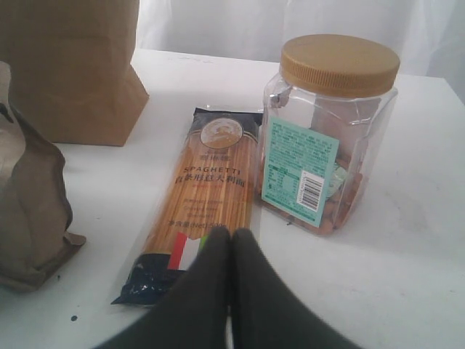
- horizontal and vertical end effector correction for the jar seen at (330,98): Right by 7.7 cm, up by 2.0 cm
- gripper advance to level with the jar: 16.8 cm
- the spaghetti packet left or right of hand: Left
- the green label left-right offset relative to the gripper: Right by 6.3 cm
